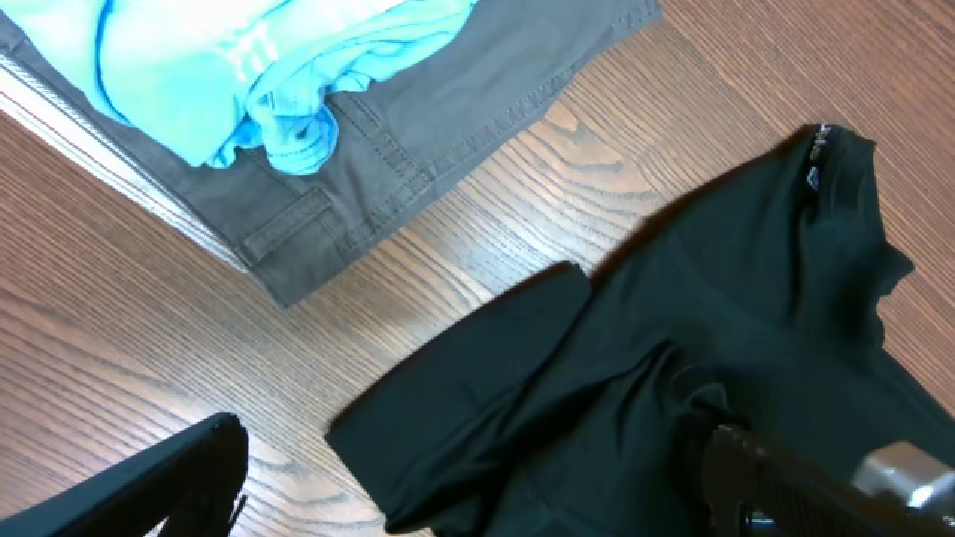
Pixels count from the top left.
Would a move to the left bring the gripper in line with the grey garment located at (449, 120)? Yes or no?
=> yes
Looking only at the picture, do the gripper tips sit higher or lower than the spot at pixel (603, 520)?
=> The gripper tips are higher in the picture.
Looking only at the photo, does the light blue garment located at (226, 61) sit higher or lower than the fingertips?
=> The light blue garment located at (226, 61) is higher in the photo.
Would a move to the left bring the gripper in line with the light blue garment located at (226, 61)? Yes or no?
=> yes
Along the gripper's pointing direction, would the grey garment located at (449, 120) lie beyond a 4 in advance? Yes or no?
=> yes
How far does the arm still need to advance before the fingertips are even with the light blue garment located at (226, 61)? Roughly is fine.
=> 6 in from the fingertips.
